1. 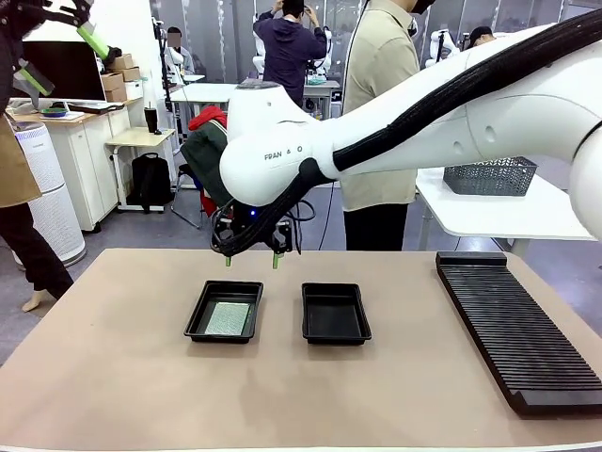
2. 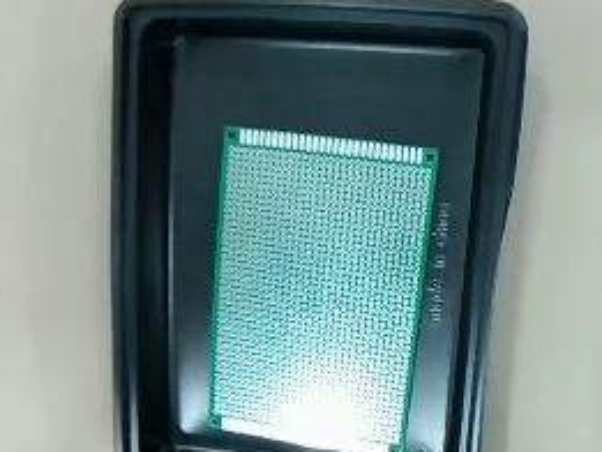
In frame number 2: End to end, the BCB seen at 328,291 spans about five inches.
